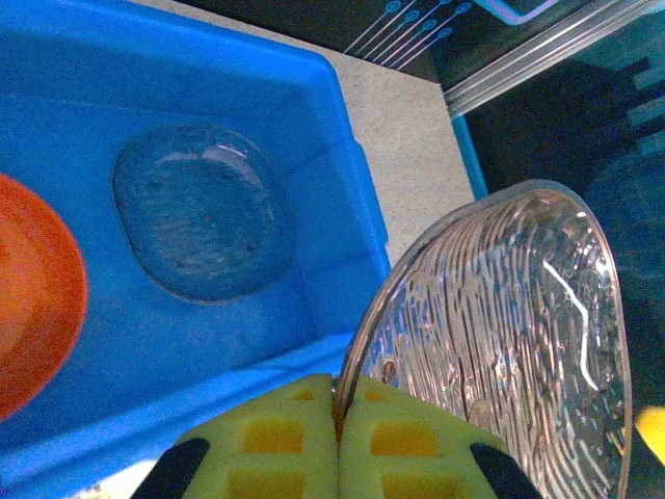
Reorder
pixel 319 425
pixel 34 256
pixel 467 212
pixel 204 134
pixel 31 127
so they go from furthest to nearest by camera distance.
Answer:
pixel 204 134 → pixel 31 127 → pixel 34 256 → pixel 467 212 → pixel 319 425

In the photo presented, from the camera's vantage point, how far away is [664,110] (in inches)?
20.60

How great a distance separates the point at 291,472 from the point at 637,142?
0.670 m

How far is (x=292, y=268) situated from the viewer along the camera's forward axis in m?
0.373

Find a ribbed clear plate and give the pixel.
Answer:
(509, 333)

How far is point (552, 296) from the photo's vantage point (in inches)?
6.26

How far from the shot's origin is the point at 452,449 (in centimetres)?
6.1

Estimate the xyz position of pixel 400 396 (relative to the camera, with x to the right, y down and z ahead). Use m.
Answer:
(0.013, 0.029, 0.078)

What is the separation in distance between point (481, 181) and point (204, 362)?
578 millimetres

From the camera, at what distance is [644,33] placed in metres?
0.531

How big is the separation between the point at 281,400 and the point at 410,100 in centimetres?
59.6

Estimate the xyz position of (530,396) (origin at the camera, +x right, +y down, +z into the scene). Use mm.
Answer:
(78, 58, 159)

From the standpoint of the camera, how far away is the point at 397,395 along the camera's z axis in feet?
0.257

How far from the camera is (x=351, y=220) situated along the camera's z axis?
33.1cm

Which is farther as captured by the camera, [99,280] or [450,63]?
[450,63]

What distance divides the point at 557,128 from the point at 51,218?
65.9cm

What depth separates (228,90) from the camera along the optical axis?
12.74 inches

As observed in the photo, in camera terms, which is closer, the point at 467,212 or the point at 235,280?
the point at 467,212
